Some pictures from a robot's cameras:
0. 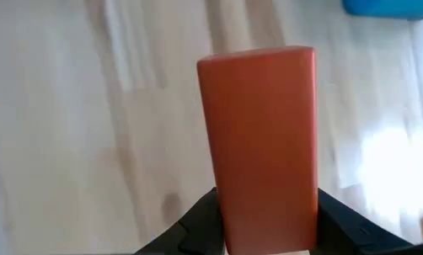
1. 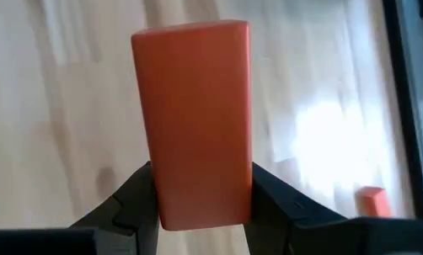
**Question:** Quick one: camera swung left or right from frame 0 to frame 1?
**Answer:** right

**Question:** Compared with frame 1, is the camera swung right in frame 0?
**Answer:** no

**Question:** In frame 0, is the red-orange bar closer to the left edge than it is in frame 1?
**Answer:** no

